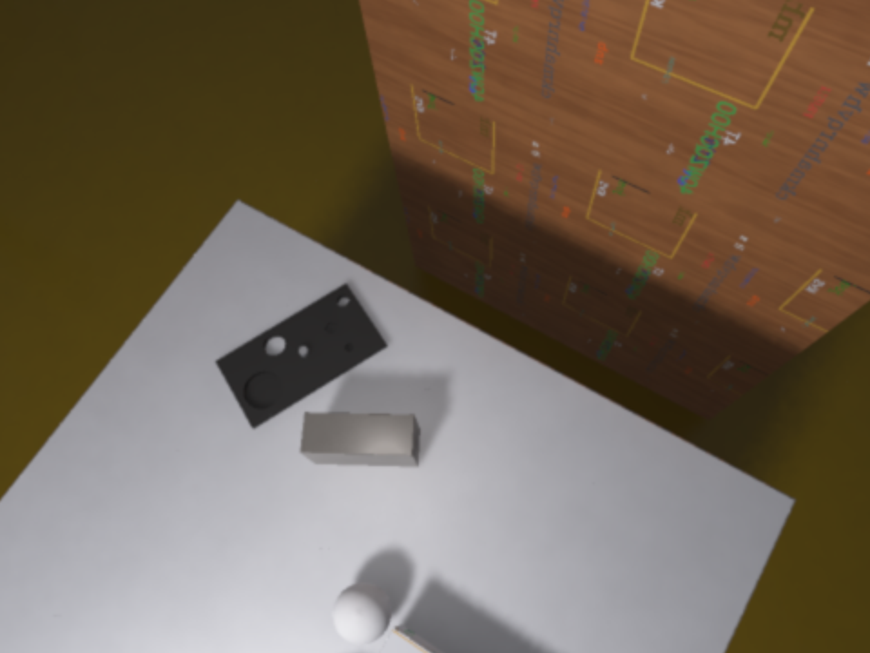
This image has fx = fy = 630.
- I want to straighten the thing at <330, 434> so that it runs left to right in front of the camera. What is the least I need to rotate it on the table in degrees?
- About 2 degrees.
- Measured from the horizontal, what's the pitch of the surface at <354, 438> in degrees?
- About 0 degrees.
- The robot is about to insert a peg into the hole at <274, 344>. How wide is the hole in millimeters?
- About 29 millimetres.
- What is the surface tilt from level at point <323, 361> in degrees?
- About 0 degrees.
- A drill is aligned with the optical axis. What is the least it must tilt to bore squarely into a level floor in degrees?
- About 24 degrees.
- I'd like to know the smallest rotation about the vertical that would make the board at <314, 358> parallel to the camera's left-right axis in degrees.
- About 32 degrees.
